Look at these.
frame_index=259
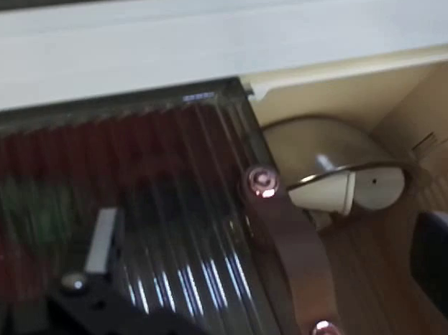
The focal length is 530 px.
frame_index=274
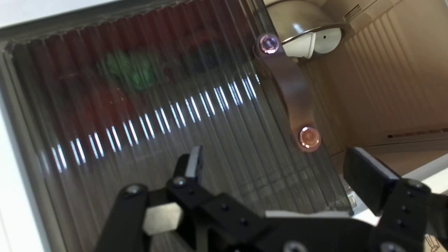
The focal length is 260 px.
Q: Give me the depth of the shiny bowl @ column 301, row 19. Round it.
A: 0.34 m from the camera.
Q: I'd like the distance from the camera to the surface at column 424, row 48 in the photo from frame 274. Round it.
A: Close to 0.33 m.
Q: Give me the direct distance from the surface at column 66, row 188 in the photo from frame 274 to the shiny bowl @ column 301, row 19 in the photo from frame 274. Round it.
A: Just about 0.32 m.
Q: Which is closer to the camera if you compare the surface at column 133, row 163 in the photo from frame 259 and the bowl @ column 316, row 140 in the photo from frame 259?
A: That's the surface at column 133, row 163 in the photo from frame 259.
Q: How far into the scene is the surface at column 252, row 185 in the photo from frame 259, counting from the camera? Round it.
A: About 0.26 m from the camera.
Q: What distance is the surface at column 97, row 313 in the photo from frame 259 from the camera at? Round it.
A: Maybe 0.10 m.
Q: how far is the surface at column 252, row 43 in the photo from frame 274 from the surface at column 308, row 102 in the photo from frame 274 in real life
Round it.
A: 0.06 m or so.
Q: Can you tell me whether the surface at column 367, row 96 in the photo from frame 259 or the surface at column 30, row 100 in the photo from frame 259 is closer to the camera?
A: The surface at column 30, row 100 in the photo from frame 259 sits closer.
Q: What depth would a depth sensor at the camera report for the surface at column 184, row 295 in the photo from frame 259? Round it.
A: About 0.23 m from the camera.
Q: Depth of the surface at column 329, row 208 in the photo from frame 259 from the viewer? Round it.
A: Depth: 0.43 m.
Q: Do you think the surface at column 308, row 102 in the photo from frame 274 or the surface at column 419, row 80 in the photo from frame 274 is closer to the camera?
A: That would be the surface at column 308, row 102 in the photo from frame 274.
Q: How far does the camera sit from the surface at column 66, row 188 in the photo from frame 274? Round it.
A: It's roughly 0.16 m from the lens.
